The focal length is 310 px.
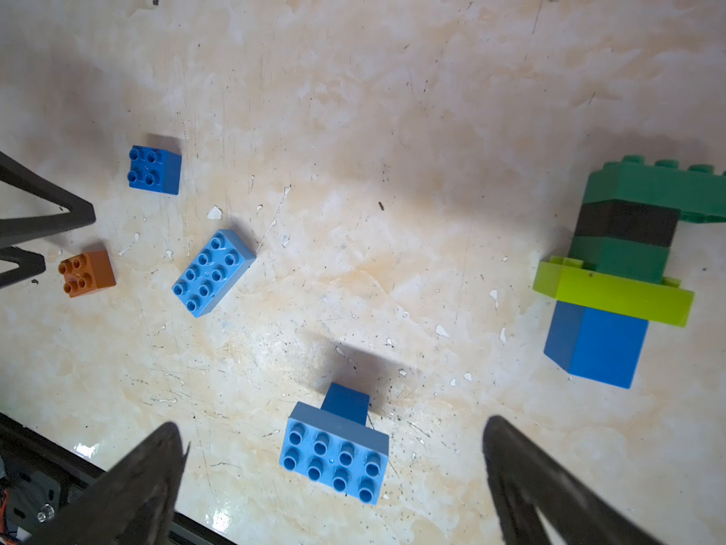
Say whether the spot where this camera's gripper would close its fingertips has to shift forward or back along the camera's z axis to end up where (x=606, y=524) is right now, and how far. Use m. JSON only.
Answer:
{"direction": "back", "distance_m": 0.032}

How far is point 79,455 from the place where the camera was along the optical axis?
280mm

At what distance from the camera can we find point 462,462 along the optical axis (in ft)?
0.789

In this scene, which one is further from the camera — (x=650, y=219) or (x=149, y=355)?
(x=149, y=355)

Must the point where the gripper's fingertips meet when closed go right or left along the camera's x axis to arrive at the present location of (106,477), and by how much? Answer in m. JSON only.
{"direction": "left", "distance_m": 0.050}

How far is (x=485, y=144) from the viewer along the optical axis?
0.218 meters

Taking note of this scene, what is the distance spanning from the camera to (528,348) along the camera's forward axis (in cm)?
22.8

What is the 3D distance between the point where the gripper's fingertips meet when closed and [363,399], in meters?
0.145

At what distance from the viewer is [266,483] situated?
0.854 ft

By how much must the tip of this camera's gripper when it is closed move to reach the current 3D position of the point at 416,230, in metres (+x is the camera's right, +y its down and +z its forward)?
(0.047, -0.077, 0.131)

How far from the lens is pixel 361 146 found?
0.225m

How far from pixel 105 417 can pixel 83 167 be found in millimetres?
222

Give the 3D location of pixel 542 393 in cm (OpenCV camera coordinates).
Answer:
(12.3, 7.8, 23.0)

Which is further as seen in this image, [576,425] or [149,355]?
[149,355]

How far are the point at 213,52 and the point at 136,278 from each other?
0.631 feet

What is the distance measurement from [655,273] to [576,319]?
0.144 feet

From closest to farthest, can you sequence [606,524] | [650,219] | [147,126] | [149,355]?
[606,524] → [650,219] → [147,126] → [149,355]

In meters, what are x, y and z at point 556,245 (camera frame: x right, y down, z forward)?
(0.128, -0.017, 0.219)

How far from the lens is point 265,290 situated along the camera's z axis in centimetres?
24.4

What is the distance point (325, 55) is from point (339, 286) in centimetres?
16.2

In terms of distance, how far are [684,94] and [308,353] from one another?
0.291 metres

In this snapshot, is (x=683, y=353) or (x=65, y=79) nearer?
(x=683, y=353)

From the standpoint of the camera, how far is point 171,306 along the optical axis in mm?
254

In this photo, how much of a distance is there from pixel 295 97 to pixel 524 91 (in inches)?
6.30

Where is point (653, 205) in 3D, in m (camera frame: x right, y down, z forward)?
(0.156, -0.034, 0.183)

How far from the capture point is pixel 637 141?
20.9cm

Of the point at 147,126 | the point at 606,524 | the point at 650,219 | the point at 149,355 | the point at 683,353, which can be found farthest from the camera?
the point at 149,355
